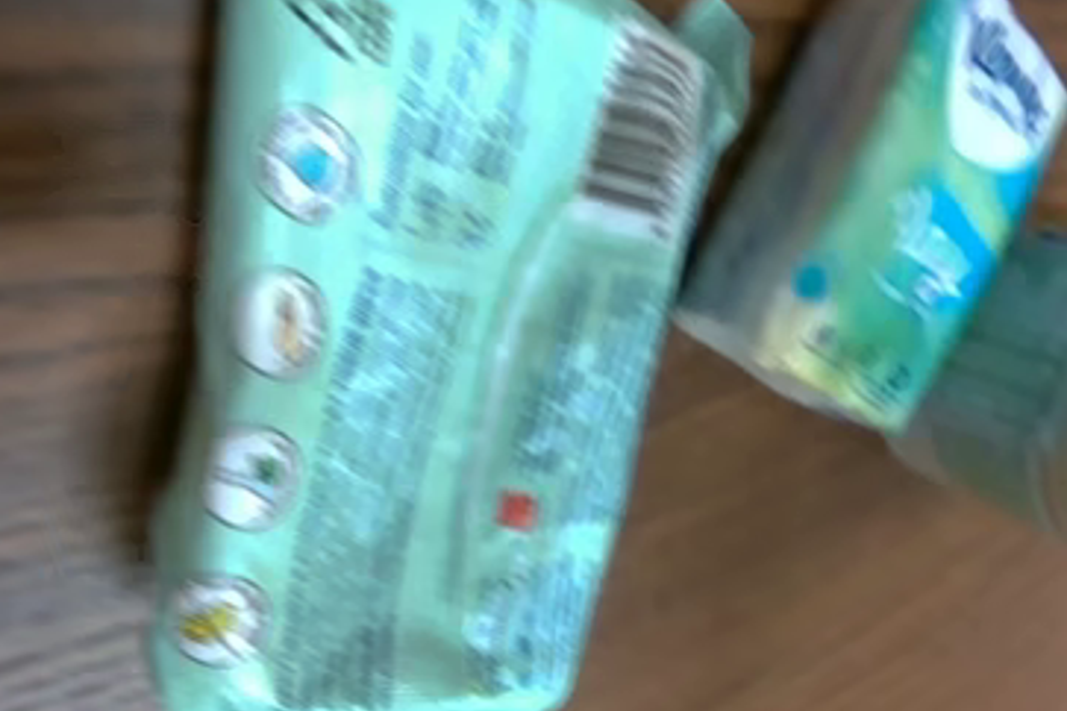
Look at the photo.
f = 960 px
**Question:** distance camera the packet at (880, 198)
(1) 15.9 centimetres
(2) 32.4 centimetres
(3) 7.8 centimetres
**Answer:** 1

**Question:** Measure longest side of the barcode at (639, 171).
(1) 5.8 centimetres
(2) 2.7 centimetres
**Answer:** 2

**Question:** Give me the range from the camera to the barcode at (639, 171).
(1) 8.8 centimetres
(2) 13.8 centimetres
**Answer:** 2

